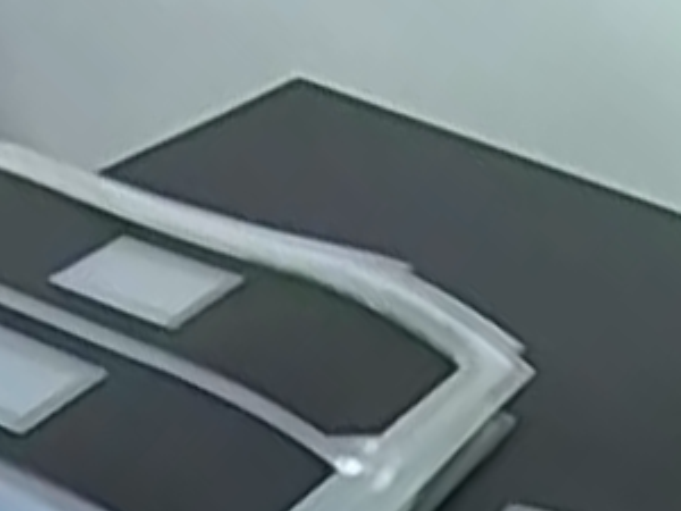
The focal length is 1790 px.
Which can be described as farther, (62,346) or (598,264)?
(598,264)

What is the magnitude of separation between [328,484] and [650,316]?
561mm

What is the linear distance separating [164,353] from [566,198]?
483mm

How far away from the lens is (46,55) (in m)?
1.707

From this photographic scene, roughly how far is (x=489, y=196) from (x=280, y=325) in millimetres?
408

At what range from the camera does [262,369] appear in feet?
2.257

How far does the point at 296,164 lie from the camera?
3.386 feet

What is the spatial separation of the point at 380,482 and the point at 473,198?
460 mm

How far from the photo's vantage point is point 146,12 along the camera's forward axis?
5.486 ft

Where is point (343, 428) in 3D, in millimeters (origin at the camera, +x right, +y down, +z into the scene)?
(1, 64, 671)

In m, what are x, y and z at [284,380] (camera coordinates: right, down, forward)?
(-0.021, 0.048, 0.687)

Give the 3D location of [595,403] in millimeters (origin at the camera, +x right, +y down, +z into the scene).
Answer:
(165, 96, 1183)

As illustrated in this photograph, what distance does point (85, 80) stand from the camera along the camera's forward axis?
1701 mm

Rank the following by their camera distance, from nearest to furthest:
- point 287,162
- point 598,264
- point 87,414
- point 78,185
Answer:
point 87,414, point 78,185, point 287,162, point 598,264

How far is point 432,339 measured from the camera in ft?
2.375

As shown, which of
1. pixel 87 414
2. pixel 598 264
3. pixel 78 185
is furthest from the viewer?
pixel 598 264

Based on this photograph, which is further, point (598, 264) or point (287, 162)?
point (598, 264)

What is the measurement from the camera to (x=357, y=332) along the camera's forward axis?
2.359 ft

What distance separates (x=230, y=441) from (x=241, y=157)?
0.377 m

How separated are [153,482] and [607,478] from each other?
1.999ft

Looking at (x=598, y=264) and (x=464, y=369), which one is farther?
(x=598, y=264)

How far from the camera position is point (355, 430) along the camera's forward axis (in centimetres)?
67.1

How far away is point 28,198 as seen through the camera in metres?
0.780
